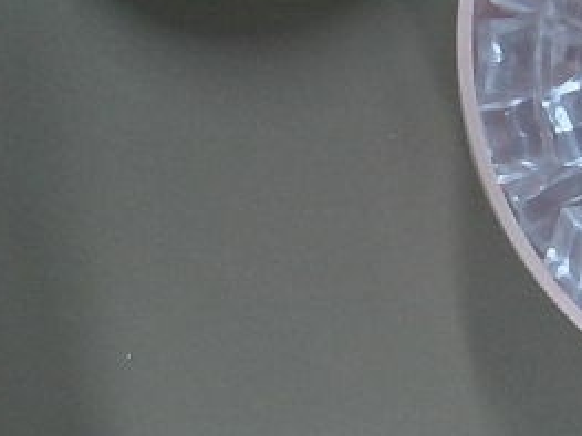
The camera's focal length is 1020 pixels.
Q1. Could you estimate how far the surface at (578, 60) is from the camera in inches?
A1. Approx. 11.9 inches

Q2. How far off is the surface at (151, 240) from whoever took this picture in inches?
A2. Approx. 13.6 inches

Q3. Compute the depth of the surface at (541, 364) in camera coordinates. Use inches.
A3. Approx. 13.7 inches

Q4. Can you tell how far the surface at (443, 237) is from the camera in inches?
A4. Approx. 13.8 inches

